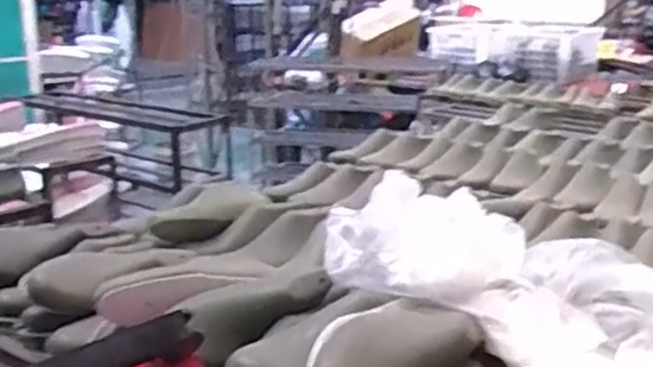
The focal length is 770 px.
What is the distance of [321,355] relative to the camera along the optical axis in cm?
79.3

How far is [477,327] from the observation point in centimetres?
84.7

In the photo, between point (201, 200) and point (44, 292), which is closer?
point (44, 292)

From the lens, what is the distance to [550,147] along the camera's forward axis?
6.754 feet

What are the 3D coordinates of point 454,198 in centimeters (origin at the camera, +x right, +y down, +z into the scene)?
(16.1, 2.0, 96.7)

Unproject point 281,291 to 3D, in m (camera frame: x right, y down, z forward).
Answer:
(-0.058, 0.143, 1.019)

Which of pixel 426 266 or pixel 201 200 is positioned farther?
pixel 201 200

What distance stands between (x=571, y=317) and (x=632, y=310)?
8.9 centimetres

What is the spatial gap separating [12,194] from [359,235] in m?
1.43

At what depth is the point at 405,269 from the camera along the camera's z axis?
0.92 m

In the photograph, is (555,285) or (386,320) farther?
(555,285)

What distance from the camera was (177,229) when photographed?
1.37 metres

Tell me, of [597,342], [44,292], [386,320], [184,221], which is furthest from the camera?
[184,221]

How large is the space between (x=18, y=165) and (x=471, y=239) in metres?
1.60

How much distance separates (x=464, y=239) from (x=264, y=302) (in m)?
0.27

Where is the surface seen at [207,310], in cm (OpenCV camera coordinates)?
(-14.8, 15.8, 96.4)

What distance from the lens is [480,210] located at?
95.3cm

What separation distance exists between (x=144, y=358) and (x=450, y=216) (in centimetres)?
52.1

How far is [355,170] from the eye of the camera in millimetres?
1822

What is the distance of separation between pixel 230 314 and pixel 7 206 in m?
1.36

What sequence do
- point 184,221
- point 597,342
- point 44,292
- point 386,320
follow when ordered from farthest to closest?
point 184,221 > point 44,292 > point 597,342 > point 386,320

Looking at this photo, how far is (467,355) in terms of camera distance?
34.11 inches

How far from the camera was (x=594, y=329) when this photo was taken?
90.9 cm
